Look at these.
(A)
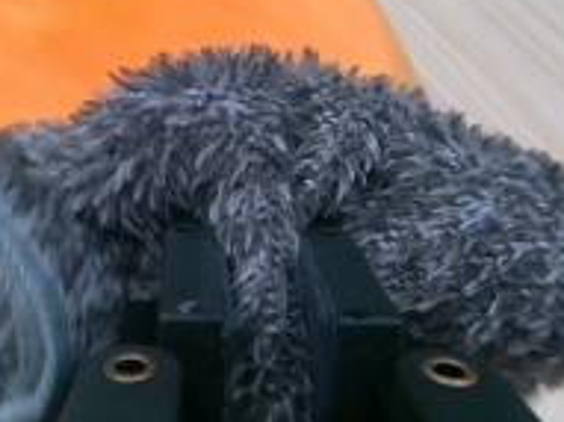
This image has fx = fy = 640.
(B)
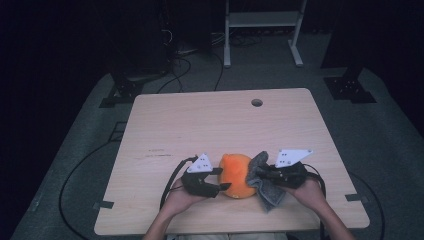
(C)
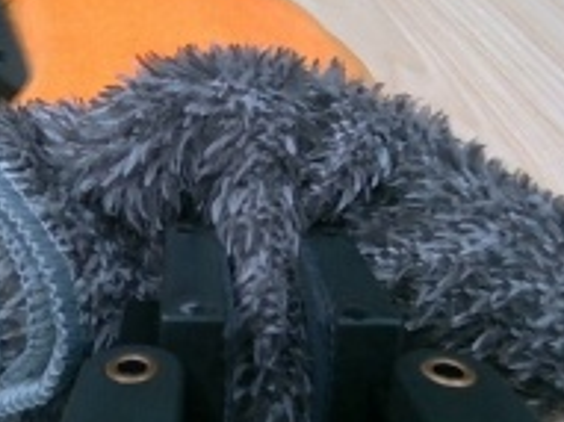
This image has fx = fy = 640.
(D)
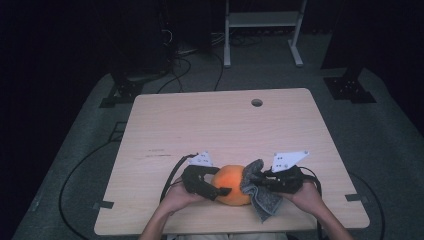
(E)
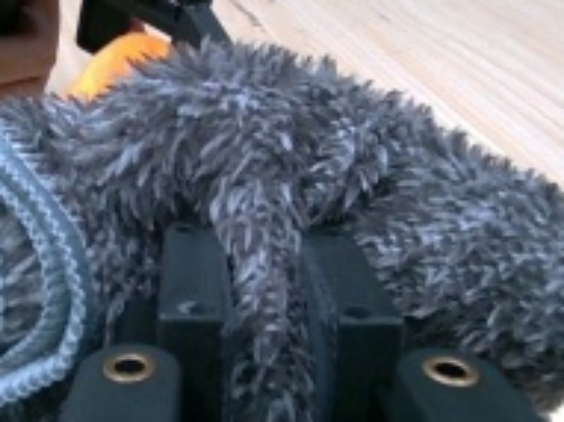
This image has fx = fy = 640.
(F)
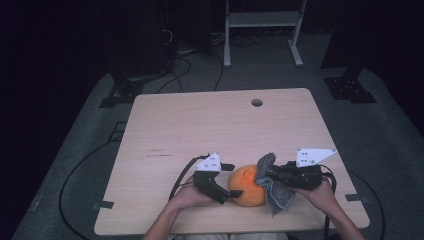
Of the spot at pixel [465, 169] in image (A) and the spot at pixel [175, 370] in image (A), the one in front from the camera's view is the spot at pixel [175, 370] in image (A).
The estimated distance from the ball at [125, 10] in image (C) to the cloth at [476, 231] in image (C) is 3.7 inches.
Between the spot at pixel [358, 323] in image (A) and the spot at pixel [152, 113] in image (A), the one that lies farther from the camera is the spot at pixel [152, 113] in image (A).
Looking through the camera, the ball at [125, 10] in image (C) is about 5.7 inches away.
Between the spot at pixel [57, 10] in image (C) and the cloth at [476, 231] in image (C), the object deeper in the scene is the spot at pixel [57, 10] in image (C).
